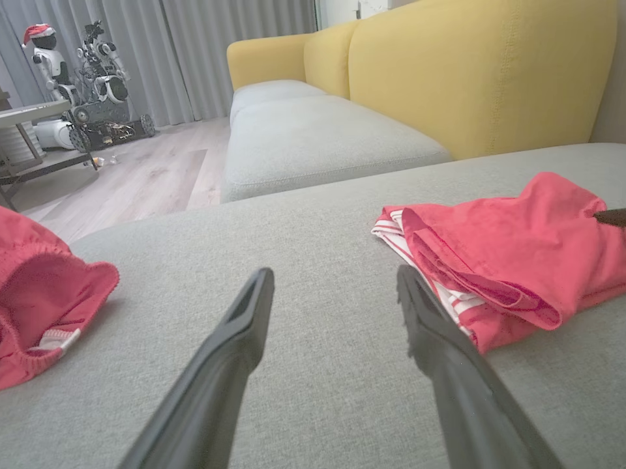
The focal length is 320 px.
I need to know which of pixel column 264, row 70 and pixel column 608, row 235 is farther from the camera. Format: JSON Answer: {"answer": "pixel column 264, row 70"}
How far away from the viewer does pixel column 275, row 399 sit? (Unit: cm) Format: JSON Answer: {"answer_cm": 21.1}
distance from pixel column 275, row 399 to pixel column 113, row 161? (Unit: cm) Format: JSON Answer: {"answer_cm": 268.7}
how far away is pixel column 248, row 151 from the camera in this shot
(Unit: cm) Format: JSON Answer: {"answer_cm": 83.3}
